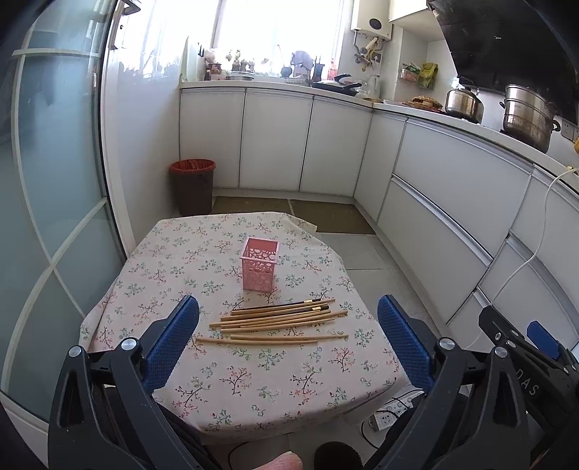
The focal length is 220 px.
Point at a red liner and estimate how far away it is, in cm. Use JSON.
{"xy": [194, 164], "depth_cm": 122.7}
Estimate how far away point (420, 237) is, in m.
0.876
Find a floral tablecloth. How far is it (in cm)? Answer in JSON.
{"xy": [253, 379], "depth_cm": 33.0}
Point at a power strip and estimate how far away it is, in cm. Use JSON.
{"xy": [389, 415], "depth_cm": 44.4}
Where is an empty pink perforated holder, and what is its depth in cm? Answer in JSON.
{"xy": [260, 264], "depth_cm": 46.2}
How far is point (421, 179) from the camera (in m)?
0.856
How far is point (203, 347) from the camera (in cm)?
36.5
